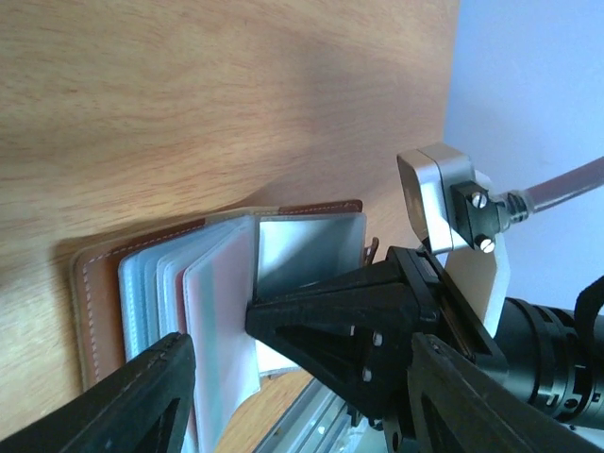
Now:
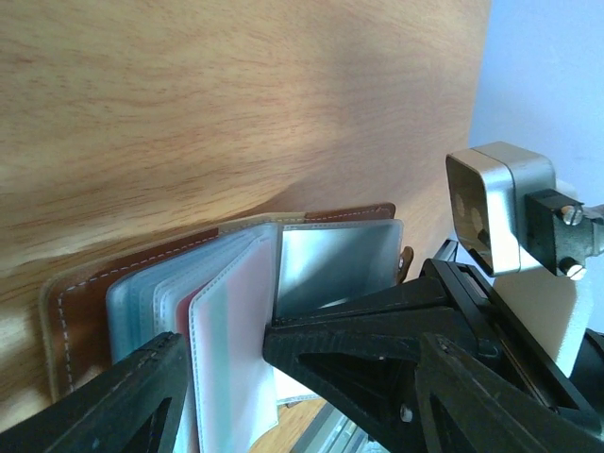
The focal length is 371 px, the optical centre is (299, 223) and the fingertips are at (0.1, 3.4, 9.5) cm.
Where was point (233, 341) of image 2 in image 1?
[219, 313]
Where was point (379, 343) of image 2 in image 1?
[340, 313]
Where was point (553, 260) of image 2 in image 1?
[470, 237]
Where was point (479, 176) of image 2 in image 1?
[414, 170]
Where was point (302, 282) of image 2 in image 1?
[279, 267]
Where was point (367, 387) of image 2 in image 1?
[337, 354]
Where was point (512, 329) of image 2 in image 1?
[454, 301]
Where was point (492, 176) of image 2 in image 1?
[423, 170]
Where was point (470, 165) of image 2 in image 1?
[409, 162]
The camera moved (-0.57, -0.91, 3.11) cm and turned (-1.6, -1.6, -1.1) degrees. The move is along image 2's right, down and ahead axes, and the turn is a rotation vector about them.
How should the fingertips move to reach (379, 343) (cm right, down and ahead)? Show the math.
Same point in image 1: (340, 313)
Lens distortion: small
With the camera's turn undone = (340, 313) rotated by (1.6, 1.6, 1.1) degrees = (349, 303)
Parallax in y = 303 - 343 = -40 px
Pixels from centre = 303 - 223 = 80 px
Depth = (focal length · move down - pixels from centre · move ahead) / parallax = (371 · (-0.91) - 80 · 3.11) / (-40) = (-337.61 - 248.8) / (-40) = -586.41 / (-40) = 14.7 cm
Right of the camera = (x - centre x) · depth / focal length = (379 - 299) · 14.7 / 371 = 3.2 cm
Down from the camera = (y - centre y) · depth / focal length = (343 - 223) · 14.7 / 371 = 4.8 cm
Offset = (right, down, depth) - fingertips = (3.2, 4.8, 14.7) - (0.1, 3.4, 9.5) = (3.1, 1.4, 5.2) cm
Would the fingertips close on that exact spot? no
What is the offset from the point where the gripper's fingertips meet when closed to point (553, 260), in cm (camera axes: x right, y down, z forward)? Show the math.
Same point in image 1: (470, 237)
Lens distortion: small
With the camera's turn undone = (470, 237) rotated by (1.6, 1.6, 1.1) degrees = (482, 230)
Parallax in x = 482 - 553 = -71 px
Pixels from centre = 482 - 299 = 183 px
Depth = (focal length · move right - pixels from centre · move ahead) / parallax = (371 · (-0.57) - 183 · 3.11) / (-71) = (-211.47 - 569.13) / (-71) = -780.6 / (-71) = 11.0 cm
Right of the camera = (x - centre x) · depth / focal length = (553 - 299) · 11.0 / 371 = 7.5 cm
Down from the camera = (y - centre y) · depth / focal length = (260 - 223) · 11.0 / 371 = 1.1 cm
Offset = (right, down, depth) - fingertips = (7.5, 1.1, 11.0) - (0.1, 3.4, 9.5) = (7.4, -2.3, 1.5) cm
Would the fingertips close on that exact spot? no
